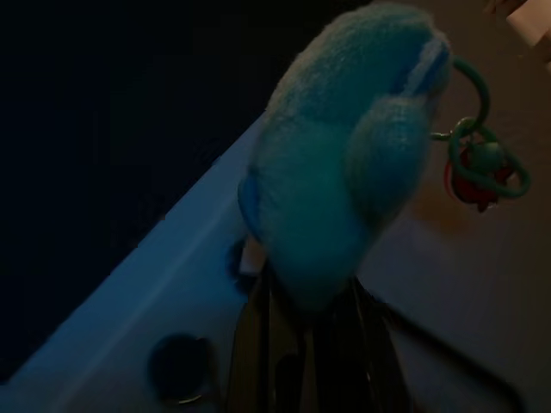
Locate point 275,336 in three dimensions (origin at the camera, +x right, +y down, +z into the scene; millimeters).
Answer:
(0, 27, 71)

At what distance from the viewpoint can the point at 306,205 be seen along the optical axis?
6.9cm

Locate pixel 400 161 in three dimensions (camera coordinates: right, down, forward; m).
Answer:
(0.022, -0.008, 0.060)

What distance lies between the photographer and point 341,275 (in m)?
0.070

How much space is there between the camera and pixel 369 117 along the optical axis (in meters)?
0.067

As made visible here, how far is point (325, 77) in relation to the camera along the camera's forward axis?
71mm

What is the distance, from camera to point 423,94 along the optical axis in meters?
0.067

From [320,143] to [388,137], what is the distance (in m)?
0.014

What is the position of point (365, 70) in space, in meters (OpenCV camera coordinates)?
(0.018, -0.028, 0.069)

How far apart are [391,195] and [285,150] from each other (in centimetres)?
2.3

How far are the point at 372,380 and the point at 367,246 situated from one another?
0.084 ft

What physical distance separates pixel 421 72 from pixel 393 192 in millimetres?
26

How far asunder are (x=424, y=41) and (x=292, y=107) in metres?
0.030

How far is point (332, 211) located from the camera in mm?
68

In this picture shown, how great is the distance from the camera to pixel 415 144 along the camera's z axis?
6.0cm

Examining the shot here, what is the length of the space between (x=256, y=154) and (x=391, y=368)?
0.052 metres

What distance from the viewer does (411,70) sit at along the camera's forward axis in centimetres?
6.9

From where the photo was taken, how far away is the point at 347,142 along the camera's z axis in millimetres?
70
